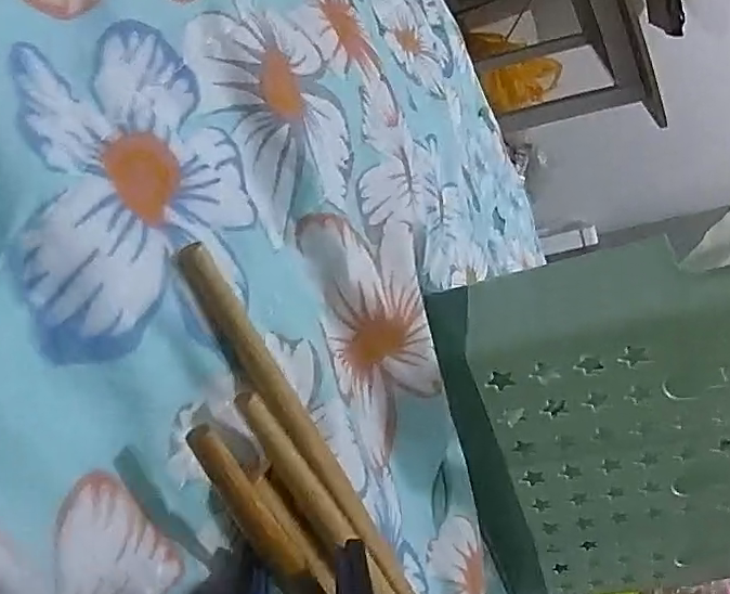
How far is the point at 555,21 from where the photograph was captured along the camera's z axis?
6.575ft

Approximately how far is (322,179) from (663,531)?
222mm

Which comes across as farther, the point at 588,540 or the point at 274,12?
the point at 588,540

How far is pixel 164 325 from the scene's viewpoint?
0.338 ft

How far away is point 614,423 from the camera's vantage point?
0.235 m

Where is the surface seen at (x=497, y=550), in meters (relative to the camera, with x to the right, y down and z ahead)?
(0.062, 0.112, 0.281)

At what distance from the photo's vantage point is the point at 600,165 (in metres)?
2.326

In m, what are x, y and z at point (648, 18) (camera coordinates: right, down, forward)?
(0.962, -0.966, 1.980)

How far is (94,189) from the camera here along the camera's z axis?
0.308ft

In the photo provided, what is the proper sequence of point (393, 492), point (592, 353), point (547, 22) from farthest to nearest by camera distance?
point (547, 22), point (592, 353), point (393, 492)

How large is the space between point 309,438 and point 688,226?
8.169 feet

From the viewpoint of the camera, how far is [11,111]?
0.080 metres

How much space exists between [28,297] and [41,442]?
0.019m

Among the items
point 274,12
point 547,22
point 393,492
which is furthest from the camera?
point 547,22

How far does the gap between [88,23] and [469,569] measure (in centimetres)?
20.2

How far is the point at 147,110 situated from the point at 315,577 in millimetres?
91

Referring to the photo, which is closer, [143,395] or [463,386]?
[143,395]

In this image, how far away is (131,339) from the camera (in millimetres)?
96

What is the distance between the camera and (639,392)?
227 mm

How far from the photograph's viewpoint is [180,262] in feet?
0.358

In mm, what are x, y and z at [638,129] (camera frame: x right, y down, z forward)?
(989, -629, 2226)

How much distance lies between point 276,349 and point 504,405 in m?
0.128

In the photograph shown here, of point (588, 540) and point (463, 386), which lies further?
point (588, 540)
